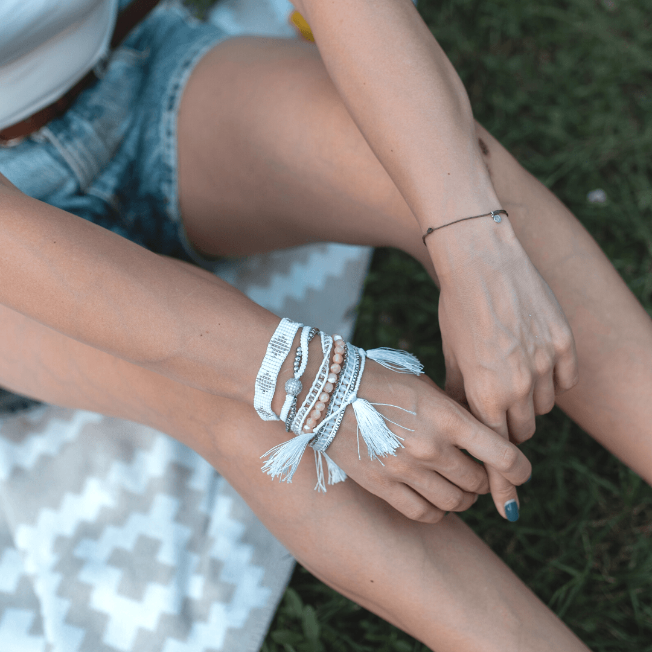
The distance from the camera to the white woven bracelet located at [273, 368] is 51.3cm.
The distance from the camera to the peach bead bracelet located at [327, 386] is 51.9cm.
The distance from the camera to pixel [254, 340] is 51.5cm.
The distance from the camera to the thin black cord bracelet located at [464, 219] is 53.0cm.
The distance from the camera to the white tassel located at [375, 430] is 52.0cm.
The distance from the camera to pixel [184, 338] is 50.6cm.
